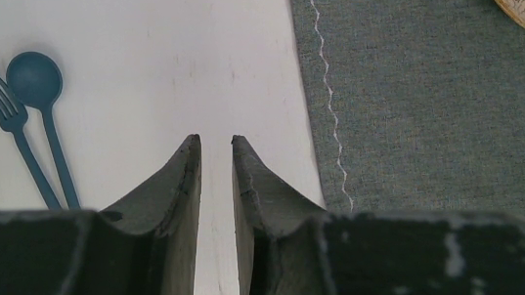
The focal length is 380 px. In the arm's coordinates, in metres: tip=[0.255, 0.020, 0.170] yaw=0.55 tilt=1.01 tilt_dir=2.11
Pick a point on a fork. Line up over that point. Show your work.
Fork: at (10, 111)
Spot straight below the gripper: (214, 147)
Offset right in the picture: about -0.163 m
Offset up in the picture: about 0.028 m
Picture right, in the arm's axes = (cos(yaw), sin(yaw)) = (cos(0.55), sin(0.55)) = (0.853, 0.523)
Picture up, in the arm's axes = (-sin(yaw), cos(yaw)) = (-0.523, 0.853)
Move = offset right * picture right + offset up * picture up = -0.163 * (0.853, 0.523) + 0.028 * (-0.523, 0.853) = (-0.154, -0.061) m
Goal = tip + move = (0.255, 0.020) + (-0.154, -0.061) = (0.101, -0.041) m
Distance to move = sqrt((-0.154)^2 + (-0.061)^2) = 0.166 m
Lined up before the move (within 0.02 m)? 0.166 >= 0.02, so no
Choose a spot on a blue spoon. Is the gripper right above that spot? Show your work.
Blue spoon: at (34, 76)
Spot straight below the gripper: (214, 147)
Offset right in the picture: about -0.139 m
Offset up in the picture: about 0.055 m
Picture right, in the arm's axes = (cos(yaw), sin(yaw)) = (cos(0.55), sin(0.55)) = (0.853, 0.523)
Picture up, in the arm's axes = (-sin(yaw), cos(yaw)) = (-0.523, 0.853)
Move = offset right * picture right + offset up * picture up = -0.139 * (0.853, 0.523) + 0.055 * (-0.523, 0.853) = (-0.147, -0.026) m
Goal = tip + move = (0.255, 0.020) + (-0.147, -0.026) = (0.108, -0.006) m
Distance to move = sqrt((-0.147)^2 + (-0.026)^2) = 0.149 m
Lined up (within 0.02 m)? 0.149 >= 0.02, so no
